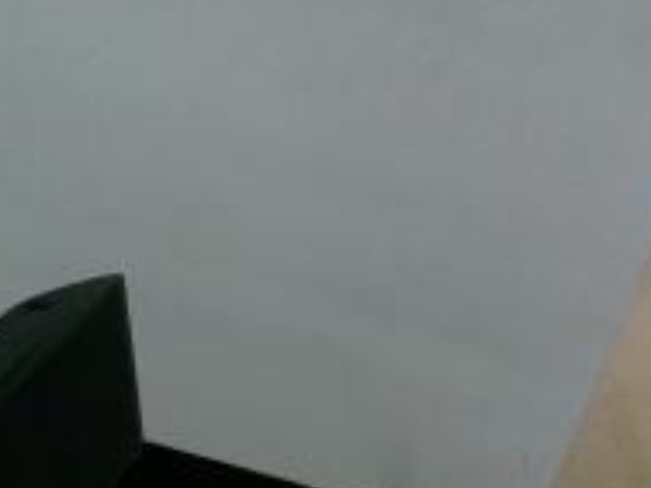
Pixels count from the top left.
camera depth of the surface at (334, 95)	36.9 centimetres.
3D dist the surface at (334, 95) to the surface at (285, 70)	2.6 centimetres.
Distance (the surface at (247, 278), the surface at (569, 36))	20.0 centimetres.
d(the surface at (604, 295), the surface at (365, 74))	16.5 centimetres.
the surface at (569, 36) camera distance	35.0 centimetres.
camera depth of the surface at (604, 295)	37.6 centimetres.
